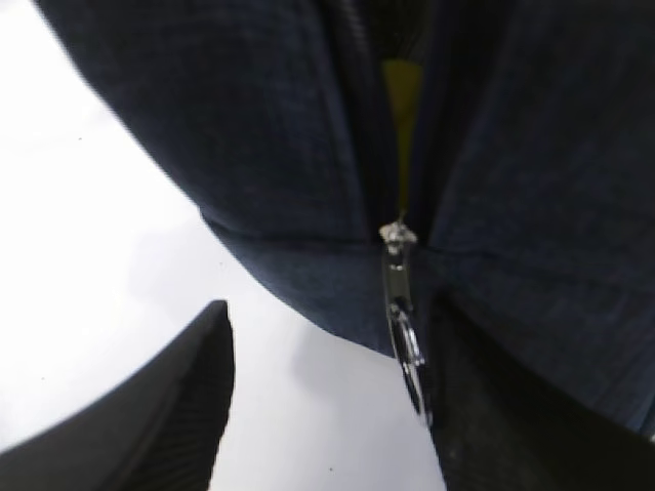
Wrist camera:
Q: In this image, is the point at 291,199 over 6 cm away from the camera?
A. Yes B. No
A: A. Yes
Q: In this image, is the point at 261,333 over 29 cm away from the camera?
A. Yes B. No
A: B. No
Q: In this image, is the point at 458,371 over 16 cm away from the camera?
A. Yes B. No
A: B. No
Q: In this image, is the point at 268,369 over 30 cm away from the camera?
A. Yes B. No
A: B. No
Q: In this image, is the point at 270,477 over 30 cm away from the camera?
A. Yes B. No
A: B. No
